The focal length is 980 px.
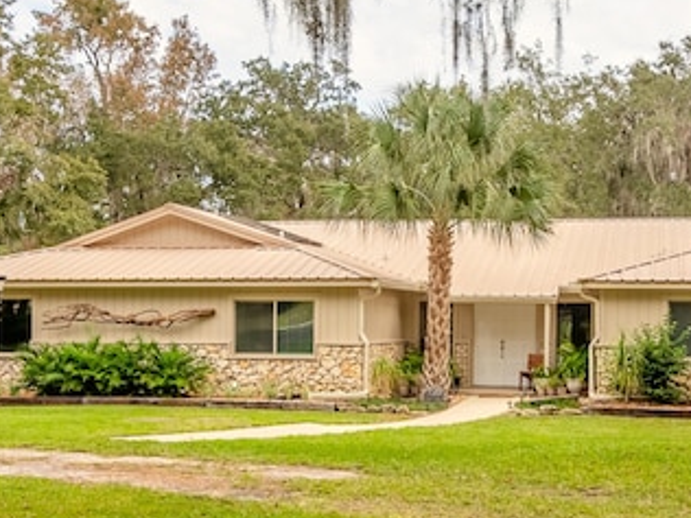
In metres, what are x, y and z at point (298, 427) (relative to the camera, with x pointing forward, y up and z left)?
(13.47, -2.30, 0.63)

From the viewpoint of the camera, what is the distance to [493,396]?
18726 millimetres

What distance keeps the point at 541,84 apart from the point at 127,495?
2773cm

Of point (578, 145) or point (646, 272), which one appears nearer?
point (646, 272)

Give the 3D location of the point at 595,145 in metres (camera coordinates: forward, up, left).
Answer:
(31.32, 3.71, -8.11)

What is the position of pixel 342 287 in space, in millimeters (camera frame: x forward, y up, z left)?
(17653, -513, 41)

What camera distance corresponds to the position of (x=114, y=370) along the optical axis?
18021 mm

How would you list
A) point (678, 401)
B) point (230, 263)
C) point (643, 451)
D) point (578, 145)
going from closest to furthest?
point (643, 451) < point (678, 401) < point (230, 263) < point (578, 145)

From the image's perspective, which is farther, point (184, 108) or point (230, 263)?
point (184, 108)

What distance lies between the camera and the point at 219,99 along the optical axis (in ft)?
118

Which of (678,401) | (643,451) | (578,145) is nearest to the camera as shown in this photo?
(643,451)

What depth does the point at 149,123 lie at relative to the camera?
35857 millimetres

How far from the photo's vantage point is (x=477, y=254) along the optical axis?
2192cm

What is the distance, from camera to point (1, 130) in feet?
104

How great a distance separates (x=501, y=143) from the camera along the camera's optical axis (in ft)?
54.0

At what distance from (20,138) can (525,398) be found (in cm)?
2033

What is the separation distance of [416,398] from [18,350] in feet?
24.7

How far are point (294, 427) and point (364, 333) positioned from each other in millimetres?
4479

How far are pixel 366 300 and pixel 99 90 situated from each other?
21.1 meters

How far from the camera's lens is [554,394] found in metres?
18.3

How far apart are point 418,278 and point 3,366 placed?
27.0ft

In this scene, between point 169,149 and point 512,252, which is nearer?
point 512,252

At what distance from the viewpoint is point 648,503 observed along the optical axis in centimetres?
763
